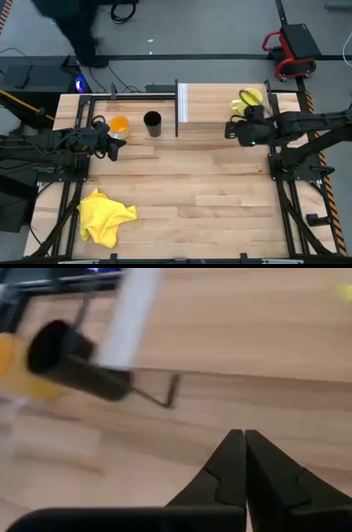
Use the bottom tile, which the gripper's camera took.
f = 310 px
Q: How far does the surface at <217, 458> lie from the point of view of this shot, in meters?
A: 0.082 meters.
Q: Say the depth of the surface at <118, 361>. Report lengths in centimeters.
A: The depth is 30.7 centimeters.
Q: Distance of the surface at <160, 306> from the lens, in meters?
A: Roughly 0.302 meters.
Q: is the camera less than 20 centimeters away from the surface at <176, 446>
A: no
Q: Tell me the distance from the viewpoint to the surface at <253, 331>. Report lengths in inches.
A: It's about 9.6 inches away.
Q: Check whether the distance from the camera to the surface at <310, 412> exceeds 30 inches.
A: no
